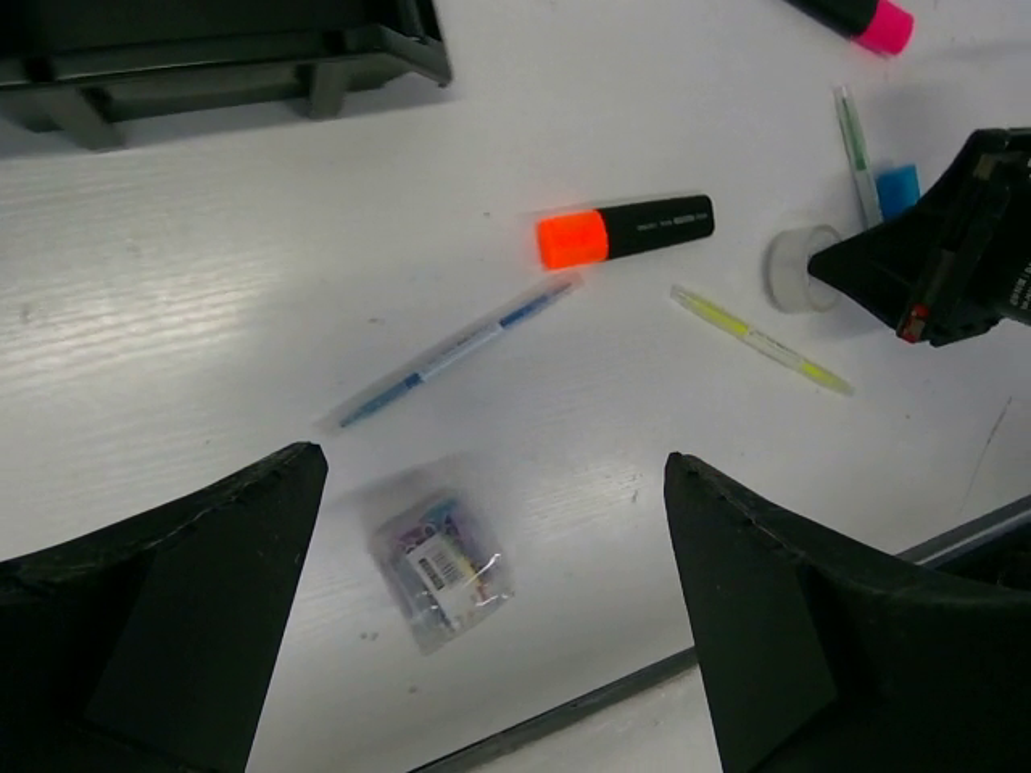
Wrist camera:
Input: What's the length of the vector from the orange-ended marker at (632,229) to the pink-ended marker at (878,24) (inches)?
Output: 8.3 in
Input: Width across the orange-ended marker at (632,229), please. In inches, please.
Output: 1.0 in
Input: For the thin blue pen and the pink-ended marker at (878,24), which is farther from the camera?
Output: The pink-ended marker
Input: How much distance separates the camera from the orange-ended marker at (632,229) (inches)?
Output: 13.1 in
